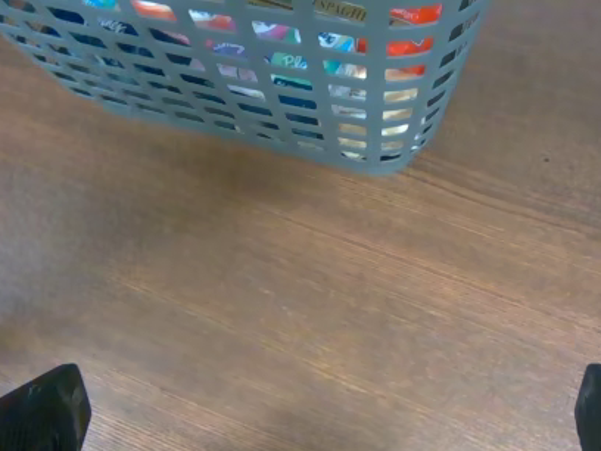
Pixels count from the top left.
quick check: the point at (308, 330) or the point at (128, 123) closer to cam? point at (308, 330)
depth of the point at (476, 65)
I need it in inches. 17.6
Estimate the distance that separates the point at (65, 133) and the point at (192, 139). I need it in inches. 5.1
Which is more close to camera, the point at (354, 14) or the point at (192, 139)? point at (354, 14)
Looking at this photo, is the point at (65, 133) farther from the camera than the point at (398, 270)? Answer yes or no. Yes
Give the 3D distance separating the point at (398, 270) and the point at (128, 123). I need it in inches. 11.6
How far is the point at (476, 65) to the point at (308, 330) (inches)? 11.7
